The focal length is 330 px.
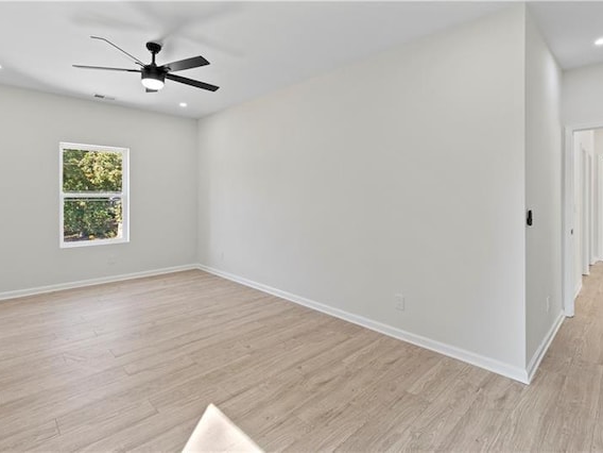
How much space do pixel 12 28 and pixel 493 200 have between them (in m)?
4.26

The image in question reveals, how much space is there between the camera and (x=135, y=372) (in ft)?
8.46

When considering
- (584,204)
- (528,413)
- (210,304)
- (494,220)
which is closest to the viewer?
(528,413)

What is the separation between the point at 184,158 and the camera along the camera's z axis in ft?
19.9

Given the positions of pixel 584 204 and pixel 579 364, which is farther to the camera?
pixel 584 204

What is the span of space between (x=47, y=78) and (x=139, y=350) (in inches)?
138

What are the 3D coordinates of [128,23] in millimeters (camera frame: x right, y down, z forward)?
(-1443, -1695, 2799)

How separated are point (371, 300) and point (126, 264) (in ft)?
13.7

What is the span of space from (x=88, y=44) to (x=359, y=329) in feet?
12.5

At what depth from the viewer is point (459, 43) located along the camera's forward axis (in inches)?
105

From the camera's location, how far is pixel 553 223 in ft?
10.6

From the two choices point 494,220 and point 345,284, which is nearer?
point 494,220

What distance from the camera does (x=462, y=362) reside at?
2677 mm

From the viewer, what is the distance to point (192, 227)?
20.6ft

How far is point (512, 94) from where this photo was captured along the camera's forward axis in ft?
7.88

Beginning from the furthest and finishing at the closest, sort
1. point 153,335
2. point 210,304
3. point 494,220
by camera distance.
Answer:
1. point 210,304
2. point 153,335
3. point 494,220

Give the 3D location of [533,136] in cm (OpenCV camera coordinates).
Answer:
(183, -71, 255)

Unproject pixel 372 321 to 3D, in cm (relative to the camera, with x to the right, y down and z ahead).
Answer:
(73, 98, 338)

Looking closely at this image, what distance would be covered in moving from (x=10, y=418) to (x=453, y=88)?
3877 millimetres

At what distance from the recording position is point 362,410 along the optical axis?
2.08m

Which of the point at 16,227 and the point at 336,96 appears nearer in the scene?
the point at 336,96

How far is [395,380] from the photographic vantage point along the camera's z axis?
2420mm

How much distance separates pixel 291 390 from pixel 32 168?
4685 millimetres
